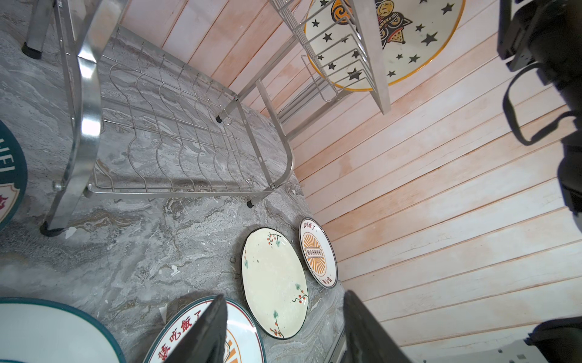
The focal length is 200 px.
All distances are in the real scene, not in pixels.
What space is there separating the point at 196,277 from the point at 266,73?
0.389m

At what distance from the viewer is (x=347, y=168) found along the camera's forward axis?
73.3 centimetres

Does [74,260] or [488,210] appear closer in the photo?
[74,260]

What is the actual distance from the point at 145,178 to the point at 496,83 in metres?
0.867

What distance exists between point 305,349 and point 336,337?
0.453 ft

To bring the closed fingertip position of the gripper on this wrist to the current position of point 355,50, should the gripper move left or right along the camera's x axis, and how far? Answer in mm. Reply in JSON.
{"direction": "right", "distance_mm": 78}

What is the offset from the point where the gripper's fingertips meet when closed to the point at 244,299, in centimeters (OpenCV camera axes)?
(-6.6, 12.0, 23.0)

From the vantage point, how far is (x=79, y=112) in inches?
5.50

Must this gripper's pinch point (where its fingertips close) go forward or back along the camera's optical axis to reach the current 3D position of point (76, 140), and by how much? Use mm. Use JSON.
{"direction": "forward", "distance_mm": 47}

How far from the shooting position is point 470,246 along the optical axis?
1.878 feet

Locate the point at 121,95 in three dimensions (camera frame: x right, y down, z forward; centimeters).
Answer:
(-26.9, -13.9, 33.2)

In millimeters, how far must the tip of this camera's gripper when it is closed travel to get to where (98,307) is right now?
228

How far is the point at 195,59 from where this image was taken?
0.501 metres

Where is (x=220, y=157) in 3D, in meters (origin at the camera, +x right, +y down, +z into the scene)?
(-0.148, -0.060, 0.460)

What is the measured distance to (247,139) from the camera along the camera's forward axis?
0.589 metres

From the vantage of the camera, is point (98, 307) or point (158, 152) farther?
point (158, 152)

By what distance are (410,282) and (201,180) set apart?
0.670 meters

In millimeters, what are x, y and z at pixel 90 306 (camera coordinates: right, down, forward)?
(-194, 112, 201)

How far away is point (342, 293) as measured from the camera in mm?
637

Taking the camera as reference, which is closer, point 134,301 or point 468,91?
point 134,301

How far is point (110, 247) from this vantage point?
234mm

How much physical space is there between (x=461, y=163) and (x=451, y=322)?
431mm

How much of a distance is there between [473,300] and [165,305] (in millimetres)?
759

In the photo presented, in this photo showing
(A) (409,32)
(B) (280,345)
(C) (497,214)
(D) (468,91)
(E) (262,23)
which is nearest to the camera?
(A) (409,32)

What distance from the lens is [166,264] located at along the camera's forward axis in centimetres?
27.3

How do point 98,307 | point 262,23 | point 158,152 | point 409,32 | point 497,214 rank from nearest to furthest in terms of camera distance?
1. point 98,307
2. point 409,32
3. point 158,152
4. point 262,23
5. point 497,214

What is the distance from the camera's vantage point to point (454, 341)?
22.91 inches
